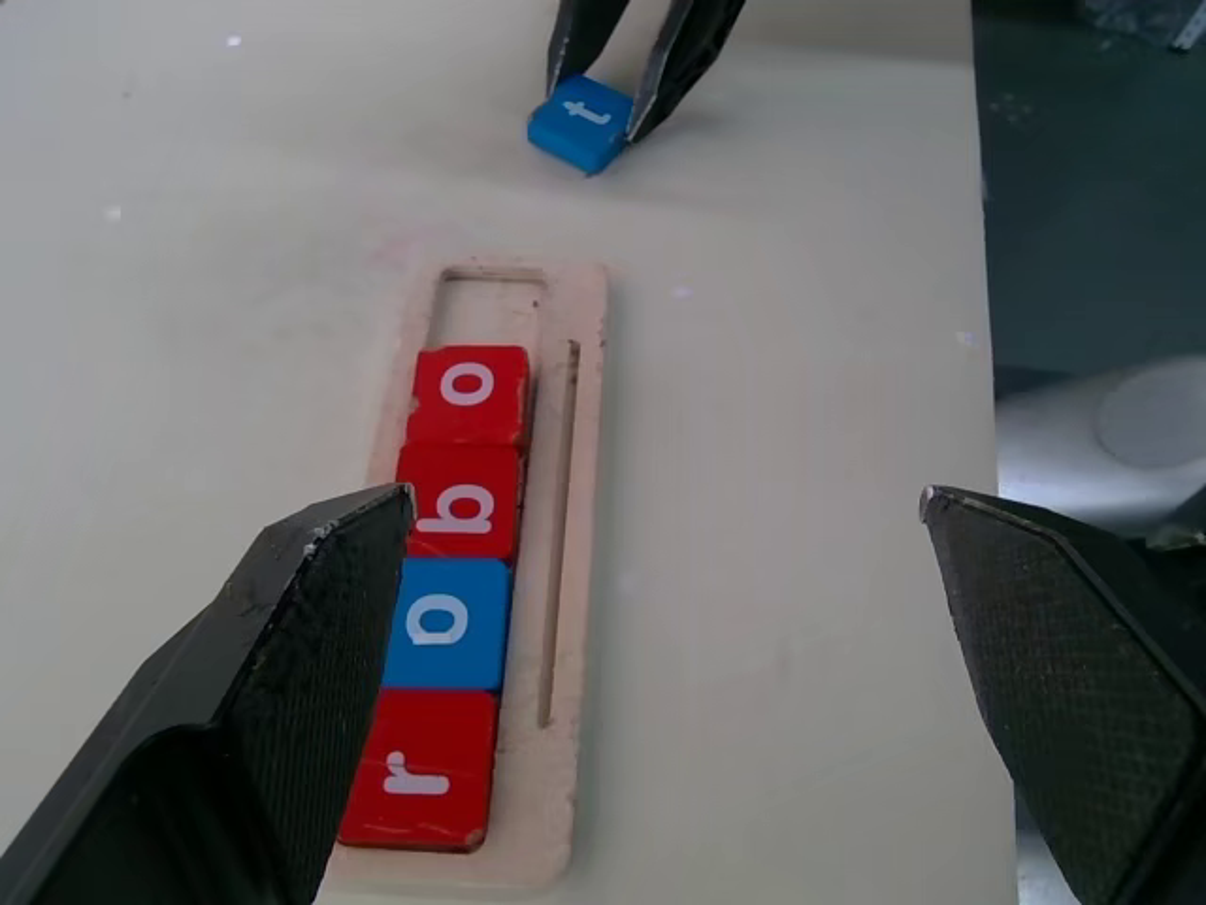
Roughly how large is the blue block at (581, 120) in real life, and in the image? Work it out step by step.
Physical size ≈ 3.1 cm
Endpoints: (546, 101), (624, 144)
Size in the image = √((624 − 546)² + (144 − 101)²) = 89 px
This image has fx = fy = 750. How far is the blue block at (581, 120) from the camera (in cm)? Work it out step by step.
Distance = focal length × physical size ÷ size in the image = 750 × 3.1 ÷ 89 = 26.1 cm
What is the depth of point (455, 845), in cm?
15.1
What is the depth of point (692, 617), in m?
0.18
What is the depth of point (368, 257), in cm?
23.4
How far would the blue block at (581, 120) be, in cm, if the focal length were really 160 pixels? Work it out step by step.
Distance = focal length × physical size ÷ size in the image = 160 × 3.1 ÷ 89 = 5.6 cm
